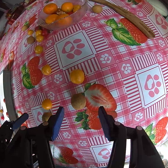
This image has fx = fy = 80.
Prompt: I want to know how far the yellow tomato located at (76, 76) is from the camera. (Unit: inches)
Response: I'd say 4.9 inches.

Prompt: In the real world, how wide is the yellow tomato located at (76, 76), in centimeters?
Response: Looks like 2.5 centimeters.

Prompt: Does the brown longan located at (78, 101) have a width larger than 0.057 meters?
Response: no

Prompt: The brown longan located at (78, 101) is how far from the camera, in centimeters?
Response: About 12.4 centimeters from the camera.

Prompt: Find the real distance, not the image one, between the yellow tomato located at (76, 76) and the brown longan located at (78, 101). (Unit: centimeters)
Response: It's about 4.0 centimeters.

